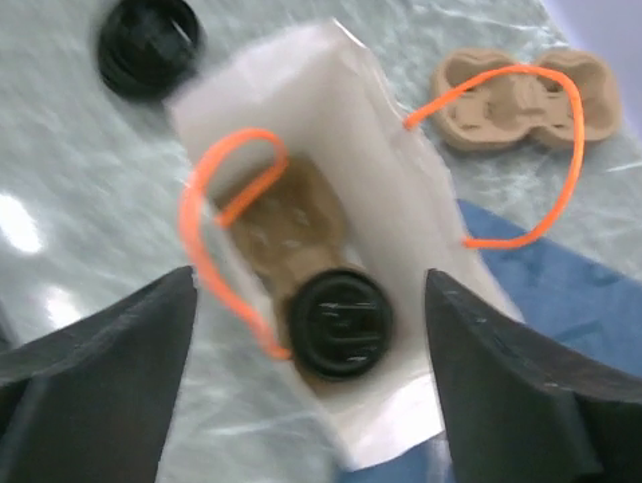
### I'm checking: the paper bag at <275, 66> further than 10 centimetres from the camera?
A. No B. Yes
B.

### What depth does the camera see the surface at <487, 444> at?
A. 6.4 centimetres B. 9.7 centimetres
B.

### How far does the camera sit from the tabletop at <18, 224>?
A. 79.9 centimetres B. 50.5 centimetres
B.

